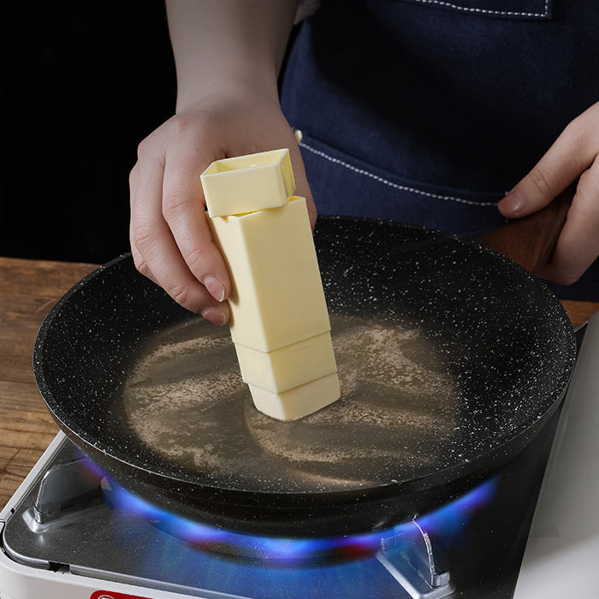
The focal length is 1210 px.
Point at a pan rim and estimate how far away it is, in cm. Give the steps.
Location: (281, 494)
Endpoints: (50, 412), (572, 361)
Apparent span = sqrt((572 - 50)**2 + (412 - 361)**2) = 524 px
True span ~ 24.1 cm
Distance = focal length * true span / apparent span = 1210 * 24.1 / 524 = 55.7 cm
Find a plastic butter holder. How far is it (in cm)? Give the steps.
Location: (273, 285)
Endpoints: (245, 157), (301, 416)
Apparent span = sqrt((301 - 245)**2 + (416 - 157)**2) = 265 px
True span ~ 13.4 cm
Distance = focal length * true span / apparent span = 1210 * 13.4 / 265 = 61.2 cm
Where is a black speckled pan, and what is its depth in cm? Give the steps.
Location: (346, 457)
Endpoints: (51, 410), (573, 363)
Apparent span = sqrt((573 - 51)**2 + (410 - 363)**2) = 524 px
True span ~ 28.2 cm
Distance = focal length * true span / apparent span = 1210 * 28.2 / 524 = 65.1 cm
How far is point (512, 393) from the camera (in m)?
0.648
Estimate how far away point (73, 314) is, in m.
0.680
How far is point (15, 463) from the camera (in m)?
0.666
